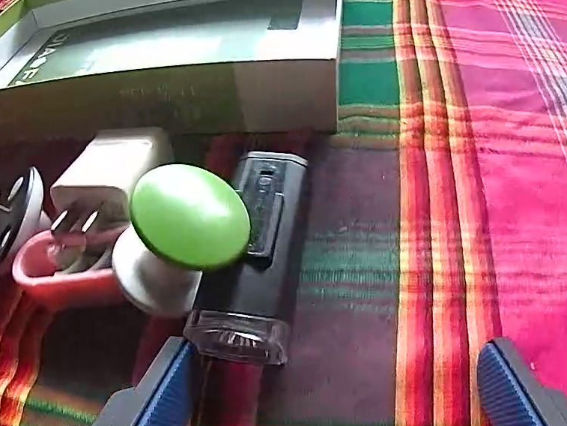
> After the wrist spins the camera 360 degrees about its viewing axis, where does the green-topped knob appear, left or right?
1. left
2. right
1
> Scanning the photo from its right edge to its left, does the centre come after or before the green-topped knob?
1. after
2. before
2
